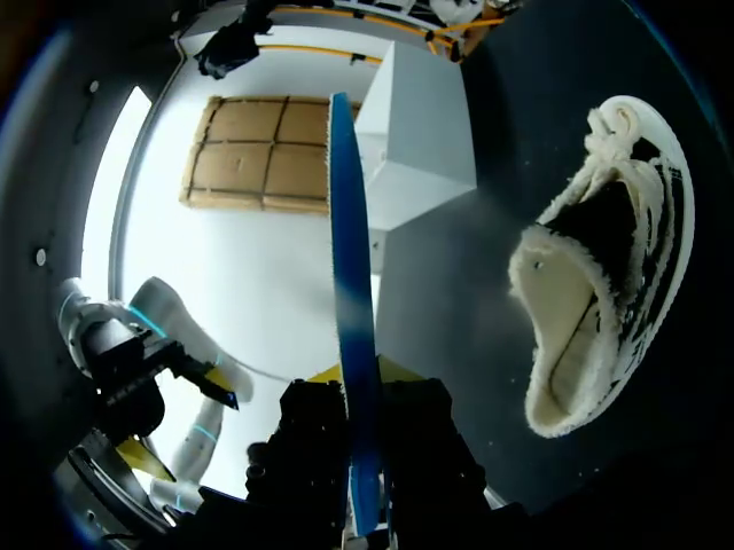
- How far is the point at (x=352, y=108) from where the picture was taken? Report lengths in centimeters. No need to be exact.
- 131 centimeters.
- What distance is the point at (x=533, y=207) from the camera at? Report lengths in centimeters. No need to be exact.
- 21 centimeters.
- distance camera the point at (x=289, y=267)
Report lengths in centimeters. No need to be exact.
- 141 centimeters.
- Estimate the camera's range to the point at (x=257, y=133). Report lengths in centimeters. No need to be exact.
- 123 centimeters.
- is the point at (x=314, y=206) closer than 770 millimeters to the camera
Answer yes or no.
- No.
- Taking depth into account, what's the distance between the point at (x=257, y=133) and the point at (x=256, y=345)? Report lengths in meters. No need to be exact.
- 1.34 meters.
